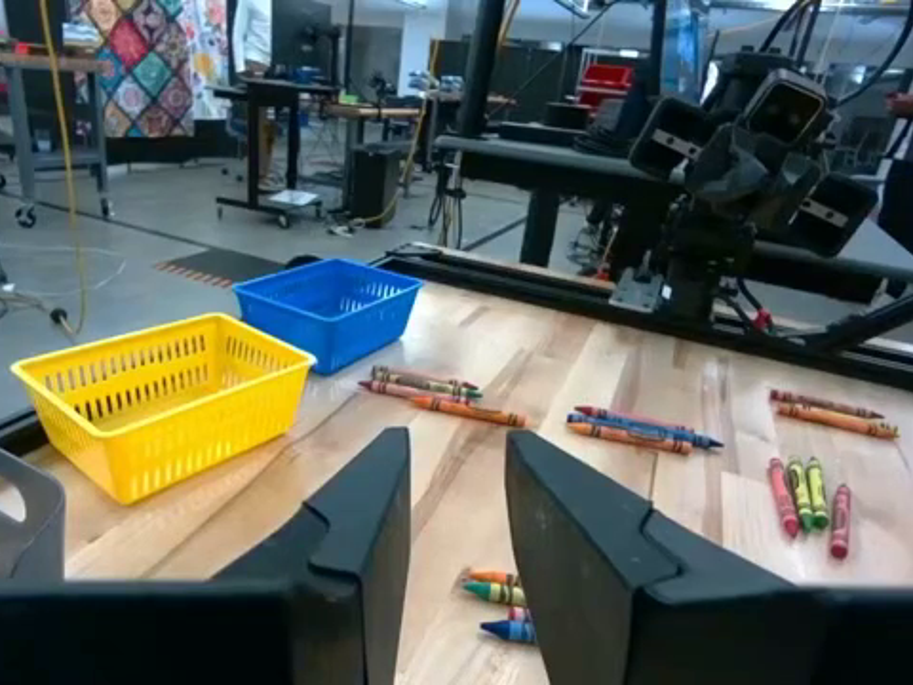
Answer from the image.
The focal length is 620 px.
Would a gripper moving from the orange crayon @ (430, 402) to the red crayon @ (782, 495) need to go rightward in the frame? Yes
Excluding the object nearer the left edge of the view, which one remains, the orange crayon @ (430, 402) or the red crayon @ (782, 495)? The red crayon
